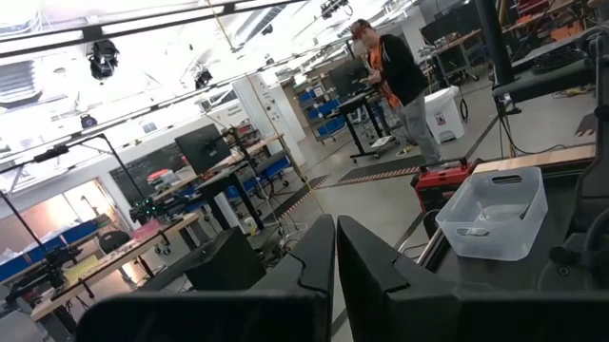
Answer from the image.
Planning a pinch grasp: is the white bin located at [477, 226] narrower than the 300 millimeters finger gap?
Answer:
Yes.
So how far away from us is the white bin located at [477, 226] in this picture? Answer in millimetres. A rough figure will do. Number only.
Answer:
510
